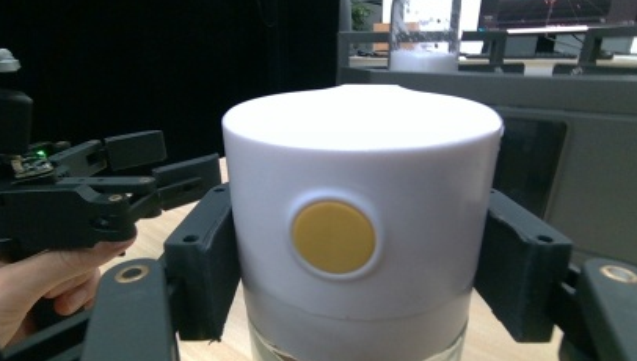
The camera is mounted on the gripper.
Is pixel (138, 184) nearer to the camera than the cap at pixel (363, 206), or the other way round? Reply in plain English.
The cap at pixel (363, 206) sits closer.

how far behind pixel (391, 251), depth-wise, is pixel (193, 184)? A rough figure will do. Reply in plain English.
14 centimetres.

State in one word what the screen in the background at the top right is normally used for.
Viewing

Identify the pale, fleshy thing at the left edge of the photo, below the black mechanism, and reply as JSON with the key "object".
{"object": "hand"}

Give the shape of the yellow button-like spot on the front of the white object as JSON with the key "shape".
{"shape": "circle"}

